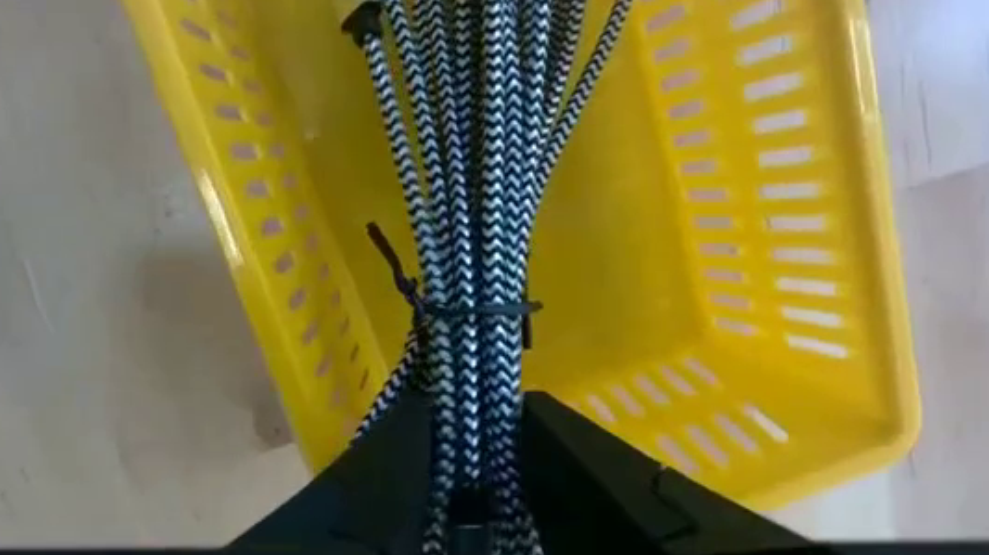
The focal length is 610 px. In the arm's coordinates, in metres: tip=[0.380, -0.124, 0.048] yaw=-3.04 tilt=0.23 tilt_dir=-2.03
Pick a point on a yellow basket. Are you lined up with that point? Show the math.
Yellow basket: at (748, 271)
Spot straight below the gripper: (487, 427)
Error right in the image ≈ 0.076 m
Error up in the image ≈ 0.024 m
Image right, in the arm's axes = (cos(yaw), sin(yaw)) = (cos(-3.04), sin(-3.04)) = (-0.995, -0.101)
Image up, in the arm's axes = (-sin(yaw), cos(yaw)) = (0.101, -0.995)
Move = error right · image right + error up · image up = 0.076 · (-0.995, -0.101) + 0.024 · (0.101, -0.995) = (-0.073, -0.032) m
Target = tip + move = (0.380, -0.124) + (-0.073, -0.032) = (0.307, -0.156) m
Distance to move = √((-0.073)² + (-0.032)²) = 0.080 m
Lined up (within 0.02 m)? 0.080 ≥ 0.02, so no
